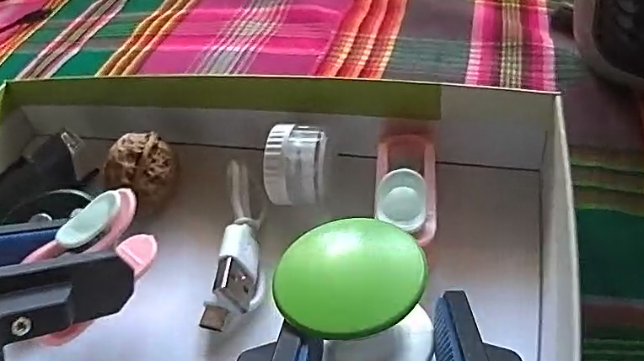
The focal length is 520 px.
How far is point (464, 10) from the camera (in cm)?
26.1
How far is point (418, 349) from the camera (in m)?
0.118
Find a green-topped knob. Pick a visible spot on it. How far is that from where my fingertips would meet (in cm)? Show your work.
Where the fingertips would meet: at (377, 318), depth ~ 12.9 cm
Green-topped knob: at (351, 278), depth ~ 10.5 cm
Forward = object depth - fingertip depth = 10.5 - 12.9 = -2.4 cm
Right of the fingertips ~ -0.6 cm
Down from the fingertips ~ -1.5 cm
Distance = sqrt(forward**2 + right**2 + down**2) = sqrt((-2.4)**2 + (-0.6)**2 + (-1.5)**2) = 2.9 cm
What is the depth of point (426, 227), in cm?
14.3
